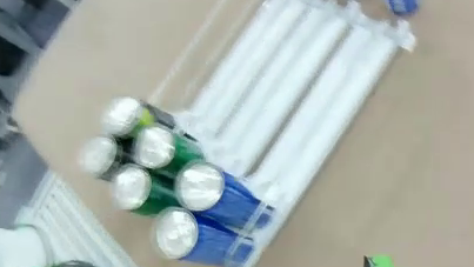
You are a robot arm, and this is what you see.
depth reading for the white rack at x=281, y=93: 56.7 centimeters
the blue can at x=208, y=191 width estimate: 4.7 centimeters
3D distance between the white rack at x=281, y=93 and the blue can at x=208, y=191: 21.0 centimeters
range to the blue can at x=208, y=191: 41.2 centimeters
